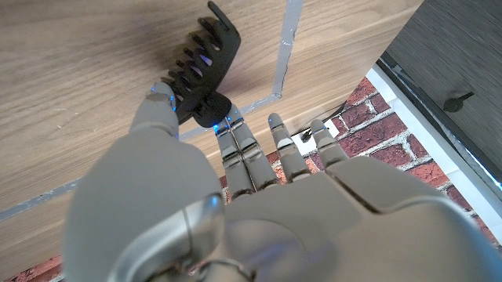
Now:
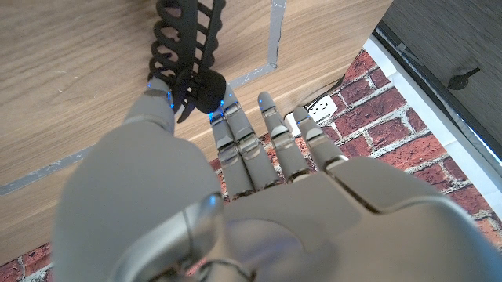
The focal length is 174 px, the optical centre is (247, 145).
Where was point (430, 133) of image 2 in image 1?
[432, 160]
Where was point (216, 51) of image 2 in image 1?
[222, 84]
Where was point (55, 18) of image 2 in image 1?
[59, 61]
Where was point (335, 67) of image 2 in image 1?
[338, 94]
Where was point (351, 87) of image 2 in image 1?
[351, 111]
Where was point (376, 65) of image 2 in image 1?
[376, 90]
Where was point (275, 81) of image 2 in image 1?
[279, 108]
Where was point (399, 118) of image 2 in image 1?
[400, 144]
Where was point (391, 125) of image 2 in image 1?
[392, 151]
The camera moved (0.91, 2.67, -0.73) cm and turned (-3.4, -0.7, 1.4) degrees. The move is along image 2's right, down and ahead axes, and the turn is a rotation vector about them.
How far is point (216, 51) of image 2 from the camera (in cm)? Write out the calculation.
Same point in image 1: (222, 84)
Lens distortion: small, but non-square pixels can throw off triangulation
Estimated depth ~ 20.7 cm
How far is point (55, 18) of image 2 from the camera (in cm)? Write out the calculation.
Same point in image 1: (59, 61)
Lens distortion: small, but non-square pixels can throw off triangulation
Estimated depth ~ 12.5 cm
